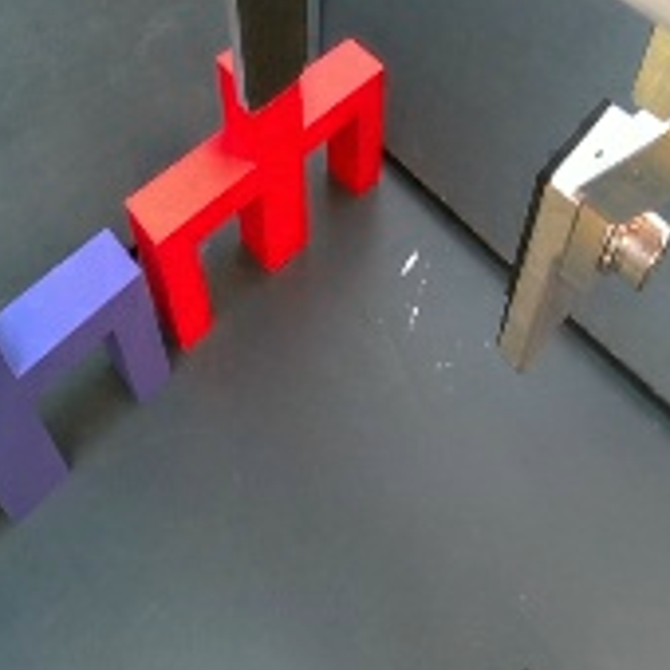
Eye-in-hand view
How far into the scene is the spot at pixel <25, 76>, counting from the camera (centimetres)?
33.9cm
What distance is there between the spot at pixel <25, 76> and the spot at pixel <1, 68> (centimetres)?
1.2cm
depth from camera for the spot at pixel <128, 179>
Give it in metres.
0.369m
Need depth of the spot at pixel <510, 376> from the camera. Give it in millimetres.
339mm
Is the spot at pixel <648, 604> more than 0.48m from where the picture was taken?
no
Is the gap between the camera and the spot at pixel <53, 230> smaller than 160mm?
no
